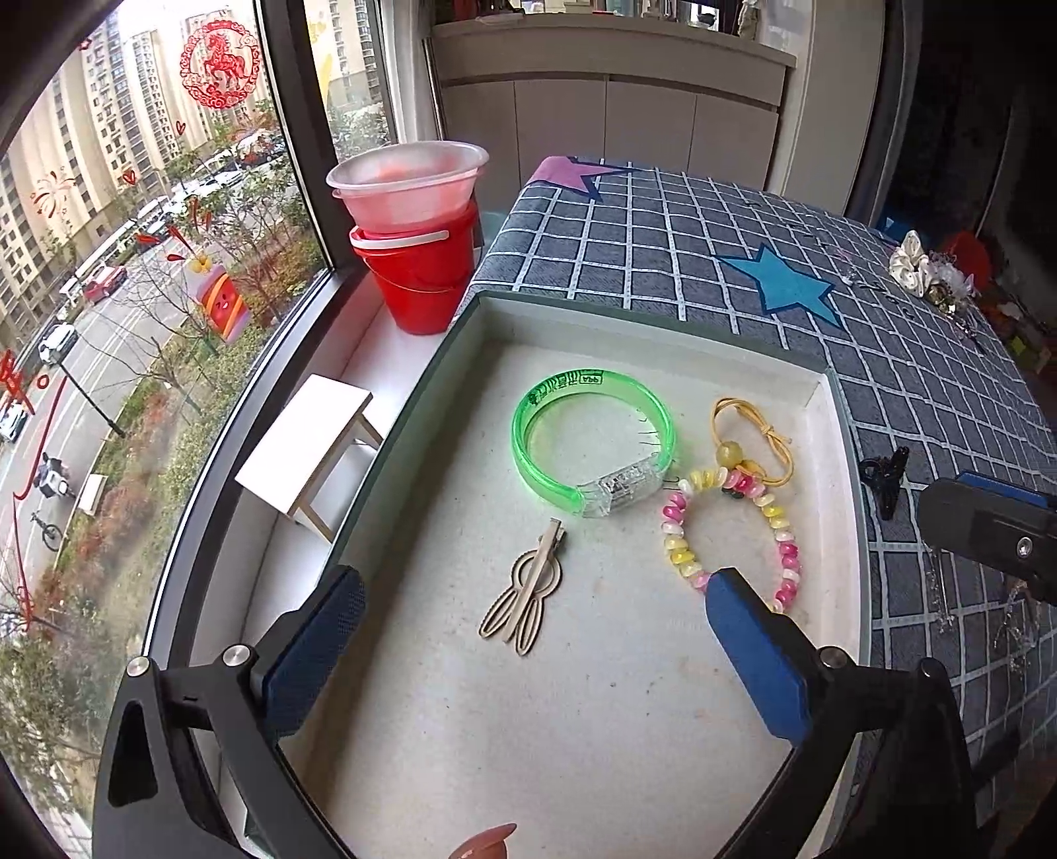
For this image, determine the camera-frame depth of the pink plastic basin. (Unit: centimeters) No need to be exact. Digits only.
70
